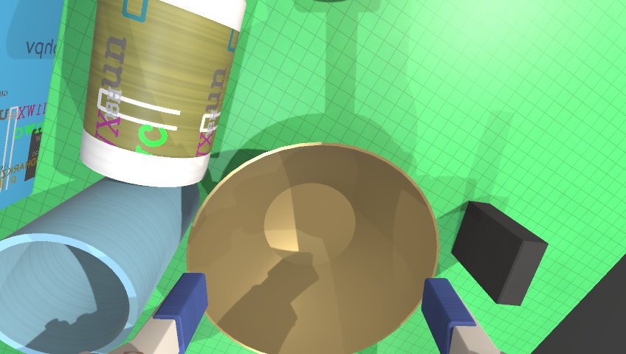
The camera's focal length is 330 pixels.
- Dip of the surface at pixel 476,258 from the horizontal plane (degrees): 90
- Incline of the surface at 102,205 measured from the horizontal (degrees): 89
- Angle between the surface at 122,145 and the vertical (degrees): 87
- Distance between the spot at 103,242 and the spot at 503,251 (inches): 8
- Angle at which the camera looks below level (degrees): 70
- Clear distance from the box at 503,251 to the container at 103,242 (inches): 7
